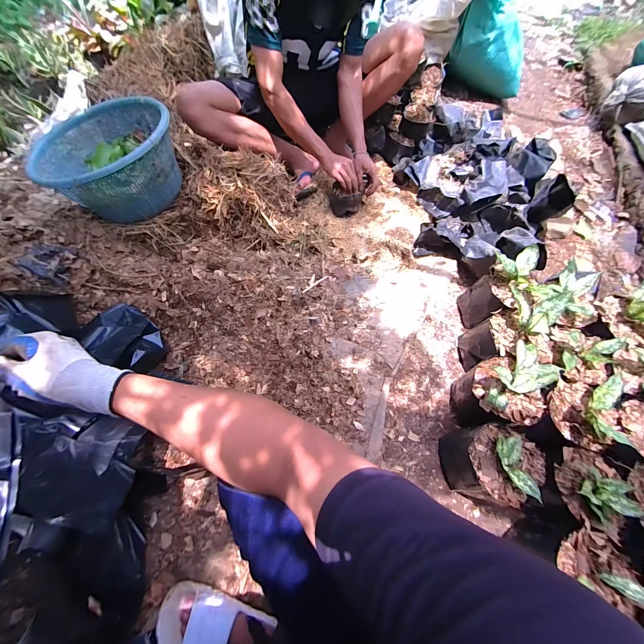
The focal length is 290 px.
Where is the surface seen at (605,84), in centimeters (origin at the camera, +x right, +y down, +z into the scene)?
(144.7, -121.0, 146.4)

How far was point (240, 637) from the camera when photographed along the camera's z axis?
0.515 metres

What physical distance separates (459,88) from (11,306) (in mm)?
1923

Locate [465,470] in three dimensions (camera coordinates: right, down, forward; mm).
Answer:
(335, 346, 669)

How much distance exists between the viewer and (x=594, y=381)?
2.220 ft

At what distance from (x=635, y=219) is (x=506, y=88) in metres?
0.820

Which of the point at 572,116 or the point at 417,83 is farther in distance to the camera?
the point at 572,116

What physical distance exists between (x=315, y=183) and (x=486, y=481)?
1.026 m

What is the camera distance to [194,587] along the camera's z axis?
587 millimetres

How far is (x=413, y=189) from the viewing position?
109.5 cm

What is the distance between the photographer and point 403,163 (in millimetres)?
1090

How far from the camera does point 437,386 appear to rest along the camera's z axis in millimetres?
817

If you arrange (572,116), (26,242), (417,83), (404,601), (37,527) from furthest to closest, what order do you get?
(572,116) > (417,83) > (26,242) > (37,527) > (404,601)

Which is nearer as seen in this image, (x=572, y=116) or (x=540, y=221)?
(x=540, y=221)

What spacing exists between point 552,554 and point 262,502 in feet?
1.892

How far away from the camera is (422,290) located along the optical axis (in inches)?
36.98

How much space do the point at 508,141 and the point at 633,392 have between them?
1.023 m

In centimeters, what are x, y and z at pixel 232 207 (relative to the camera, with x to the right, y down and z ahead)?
(-26.7, -33.9, 85.2)

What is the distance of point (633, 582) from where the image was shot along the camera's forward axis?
49.3 centimetres

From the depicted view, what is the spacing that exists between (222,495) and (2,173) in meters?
1.757

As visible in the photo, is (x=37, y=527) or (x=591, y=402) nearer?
(x=37, y=527)

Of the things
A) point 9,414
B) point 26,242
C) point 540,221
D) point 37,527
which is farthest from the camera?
point 540,221

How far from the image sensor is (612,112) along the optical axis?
4.263ft
